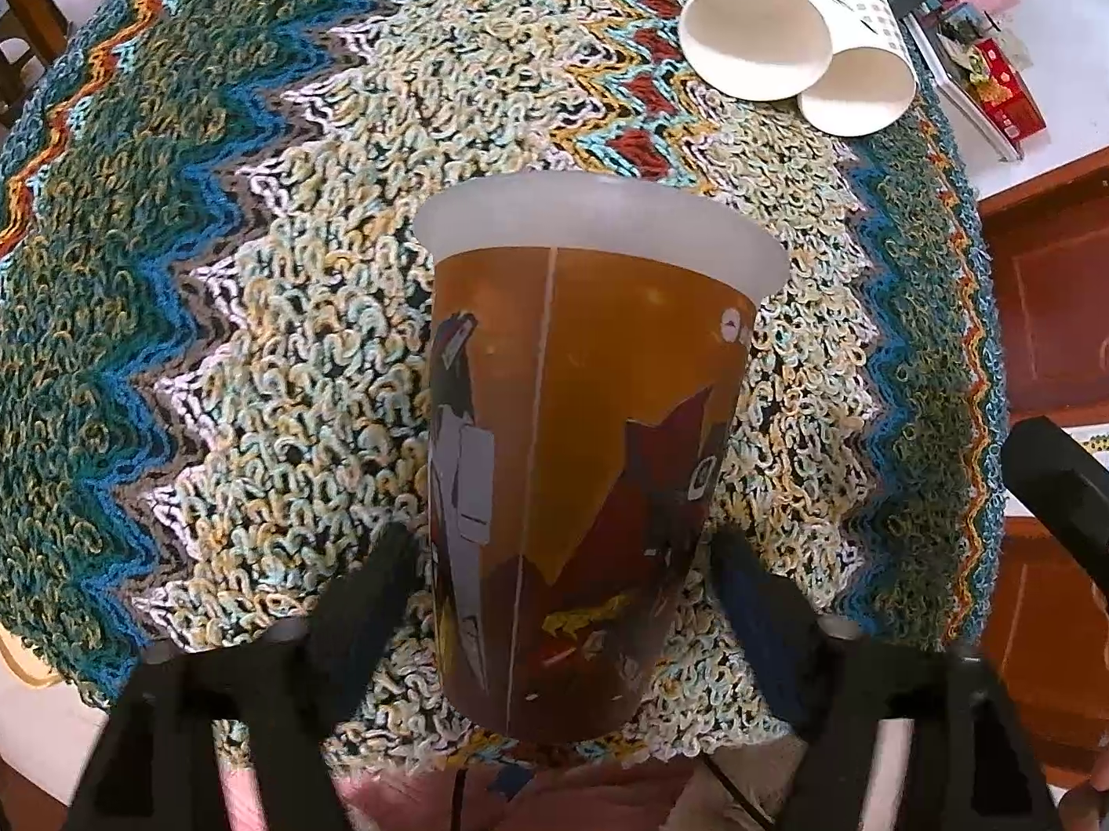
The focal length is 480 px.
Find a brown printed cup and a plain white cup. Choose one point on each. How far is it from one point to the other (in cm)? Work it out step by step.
Brown printed cup: pixel (598, 306), depth ~ 7.3 cm
Plain white cup: pixel (754, 38), depth ~ 16.2 cm
Gap across the image ~ 17.7 cm
Depth gap = 16.2 - 7.3 = 8.9 cm
Distance = sqrt(gap across the image**2 + depth gap**2) = sqrt(17.7**2 + 8.9**2) = 19.8 cm
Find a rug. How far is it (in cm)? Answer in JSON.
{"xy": [179, 371], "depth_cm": 11.6}
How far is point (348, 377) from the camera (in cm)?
13.3
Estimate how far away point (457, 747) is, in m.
0.13
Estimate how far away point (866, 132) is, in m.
0.20
